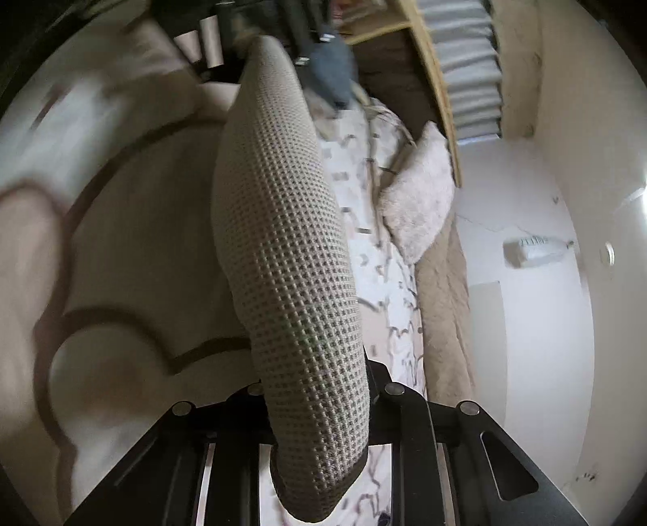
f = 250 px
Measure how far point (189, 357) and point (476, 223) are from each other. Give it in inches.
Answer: 56.9
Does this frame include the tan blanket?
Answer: Yes
